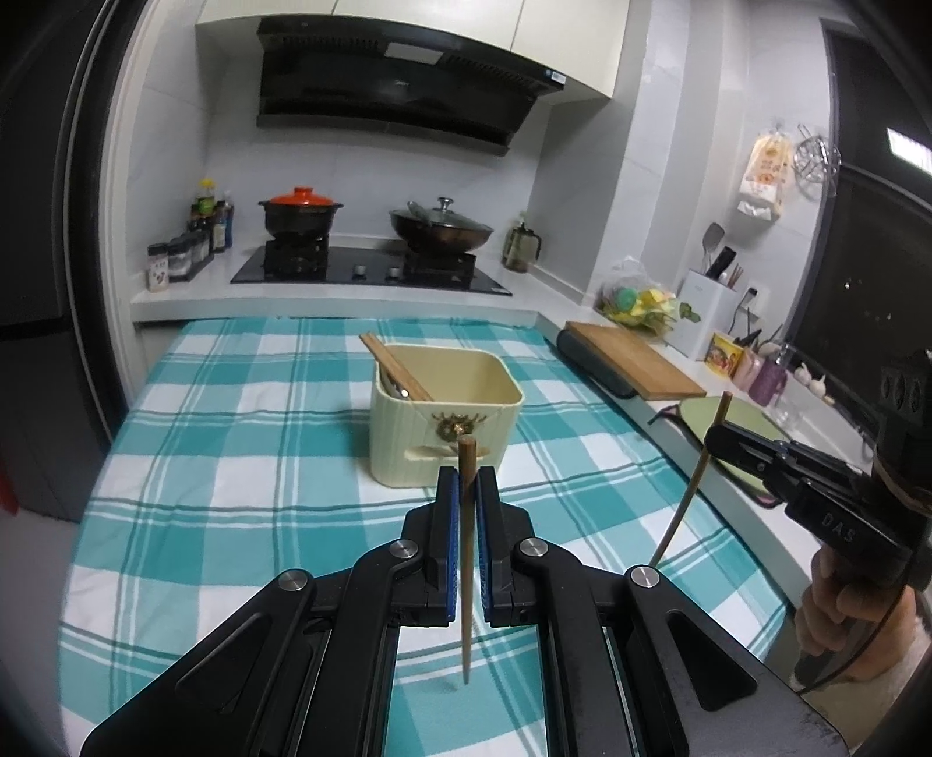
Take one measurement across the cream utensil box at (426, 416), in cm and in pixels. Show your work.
Actual size ~ 15.4 cm
Edge pixels: (370, 413), (514, 423)
Size in the image = sqrt((514 - 370)**2 + (423 - 413)**2) = 144 px
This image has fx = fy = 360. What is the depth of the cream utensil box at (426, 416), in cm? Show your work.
Distance = focal length * actual size / size in the image = 360 * 15.4 / 144 = 38.5 cm
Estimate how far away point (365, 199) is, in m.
1.115
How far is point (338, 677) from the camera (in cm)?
4.2
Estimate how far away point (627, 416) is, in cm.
65.5
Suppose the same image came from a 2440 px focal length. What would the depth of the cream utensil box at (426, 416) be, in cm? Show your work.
Distance = focal length * actual size / size in the image = 2440 * 15.4 / 144 = 260.9 cm
